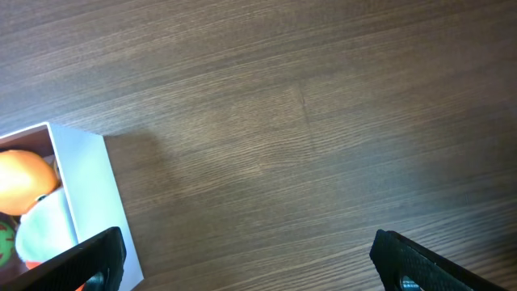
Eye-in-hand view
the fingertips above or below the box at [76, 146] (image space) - below
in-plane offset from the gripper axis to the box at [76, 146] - left by 19.0 cm; down by 4.4 cm
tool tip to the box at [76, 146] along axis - 17.4 cm
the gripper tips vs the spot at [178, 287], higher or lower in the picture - higher
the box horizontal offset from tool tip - left by 19.0 cm
